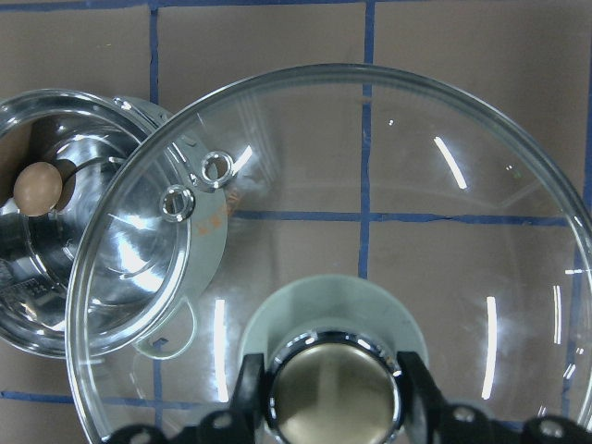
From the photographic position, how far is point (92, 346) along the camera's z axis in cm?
20.0

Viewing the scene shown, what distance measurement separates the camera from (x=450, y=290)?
477mm

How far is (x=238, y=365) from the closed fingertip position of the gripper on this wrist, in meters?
0.255

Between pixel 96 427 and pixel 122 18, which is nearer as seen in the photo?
pixel 96 427

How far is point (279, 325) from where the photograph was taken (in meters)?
0.158

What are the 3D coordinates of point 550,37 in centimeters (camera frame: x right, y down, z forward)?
(26.0, -19.0, 44.3)

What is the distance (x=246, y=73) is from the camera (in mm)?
476

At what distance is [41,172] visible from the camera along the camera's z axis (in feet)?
1.419

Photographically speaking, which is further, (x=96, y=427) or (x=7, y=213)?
(x=7, y=213)

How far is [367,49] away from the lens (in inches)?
18.20

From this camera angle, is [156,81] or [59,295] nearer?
[59,295]

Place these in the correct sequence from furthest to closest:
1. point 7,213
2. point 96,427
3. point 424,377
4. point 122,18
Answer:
1. point 122,18
2. point 7,213
3. point 96,427
4. point 424,377

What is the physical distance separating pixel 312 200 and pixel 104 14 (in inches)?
12.53

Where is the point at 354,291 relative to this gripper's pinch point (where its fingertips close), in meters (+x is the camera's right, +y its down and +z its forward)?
(0.009, -0.033, 0.002)

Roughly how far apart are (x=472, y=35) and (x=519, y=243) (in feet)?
0.750

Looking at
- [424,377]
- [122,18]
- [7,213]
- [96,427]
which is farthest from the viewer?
[122,18]

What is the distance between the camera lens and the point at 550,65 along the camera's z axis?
0.446 metres

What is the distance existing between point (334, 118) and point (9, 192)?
34.0 cm

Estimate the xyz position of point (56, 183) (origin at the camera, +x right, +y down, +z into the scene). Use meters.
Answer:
(-0.252, -0.037, 0.440)

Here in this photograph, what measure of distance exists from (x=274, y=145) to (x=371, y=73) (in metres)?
0.264

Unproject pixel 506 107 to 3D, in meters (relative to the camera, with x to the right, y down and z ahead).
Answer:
(0.218, -0.119, 0.454)

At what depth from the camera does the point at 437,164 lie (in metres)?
0.453

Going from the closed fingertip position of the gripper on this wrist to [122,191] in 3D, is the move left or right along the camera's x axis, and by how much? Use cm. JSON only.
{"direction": "left", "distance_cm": 9.5}

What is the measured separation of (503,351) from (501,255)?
106 millimetres

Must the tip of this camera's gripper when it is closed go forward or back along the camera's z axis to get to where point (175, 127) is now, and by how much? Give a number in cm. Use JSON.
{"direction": "forward", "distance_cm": 3.5}

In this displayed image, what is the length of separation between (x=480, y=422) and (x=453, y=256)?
0.386 metres

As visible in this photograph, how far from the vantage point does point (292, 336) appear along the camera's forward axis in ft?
0.482
